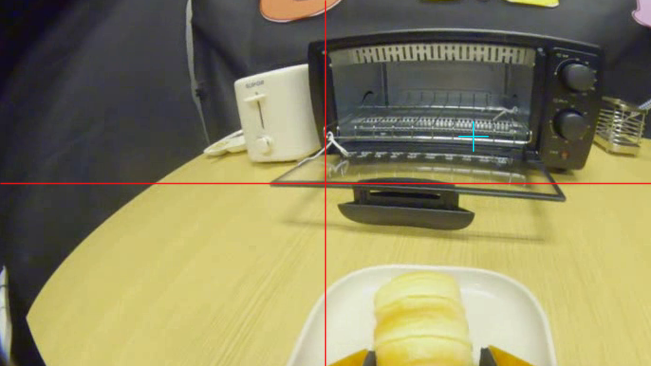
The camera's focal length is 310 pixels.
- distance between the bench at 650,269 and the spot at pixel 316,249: 26.9 cm
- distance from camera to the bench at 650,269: 12.3 cm
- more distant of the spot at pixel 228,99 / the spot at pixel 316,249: the spot at pixel 228,99
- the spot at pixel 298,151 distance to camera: 43.7 cm
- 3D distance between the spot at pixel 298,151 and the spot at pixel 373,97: 15.1 cm
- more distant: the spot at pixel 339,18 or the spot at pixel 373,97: the spot at pixel 339,18
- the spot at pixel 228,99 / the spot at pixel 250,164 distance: 51.3 cm
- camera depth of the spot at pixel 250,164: 50.8 cm
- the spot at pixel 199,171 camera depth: 56.5 cm
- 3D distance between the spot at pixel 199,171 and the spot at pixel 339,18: 52.4 cm
